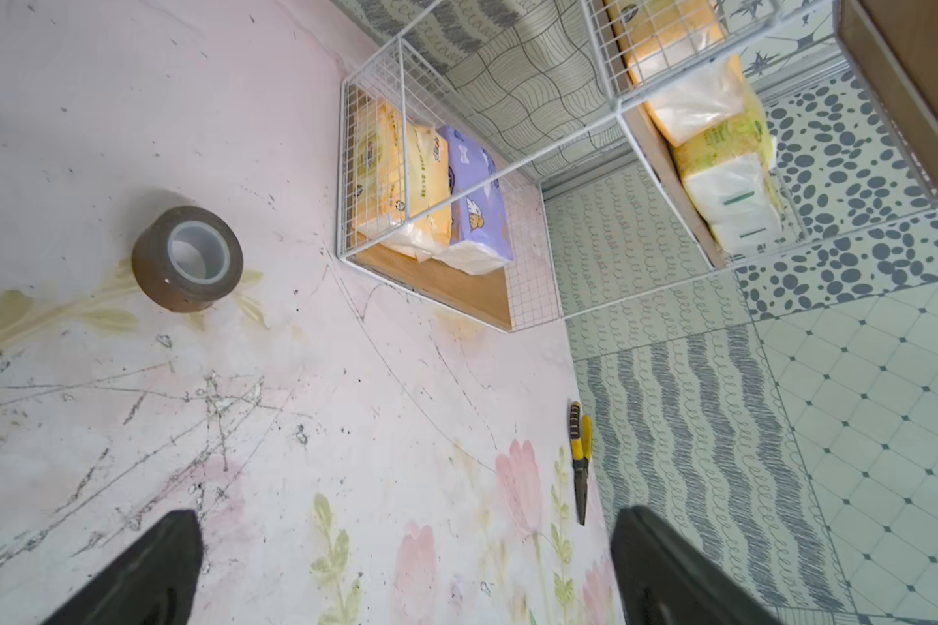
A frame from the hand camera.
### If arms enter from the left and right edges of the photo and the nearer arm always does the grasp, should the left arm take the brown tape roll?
yes

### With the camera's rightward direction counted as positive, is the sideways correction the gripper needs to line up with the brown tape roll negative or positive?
negative

